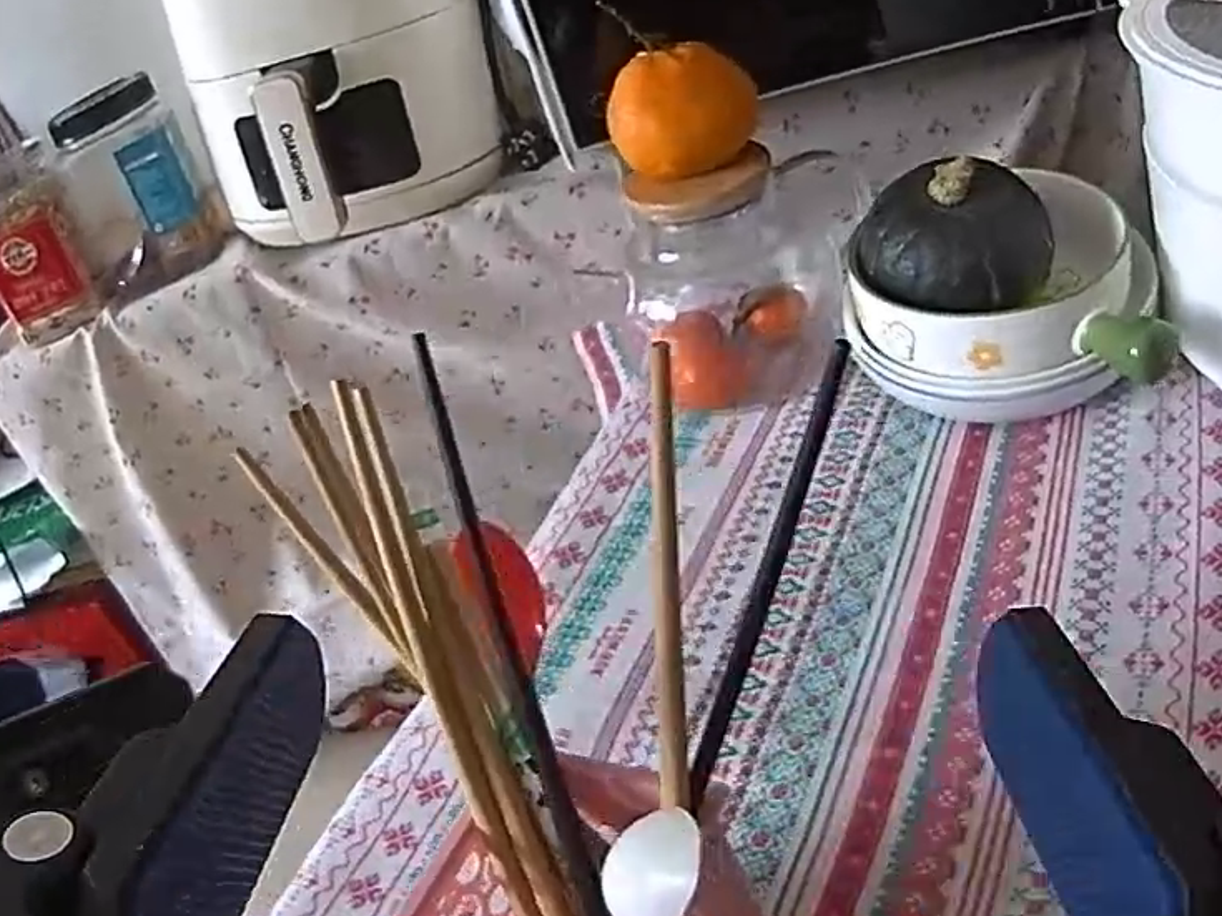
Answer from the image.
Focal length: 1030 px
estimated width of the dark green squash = 10.0 cm
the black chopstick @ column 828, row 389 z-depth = 55.1 cm
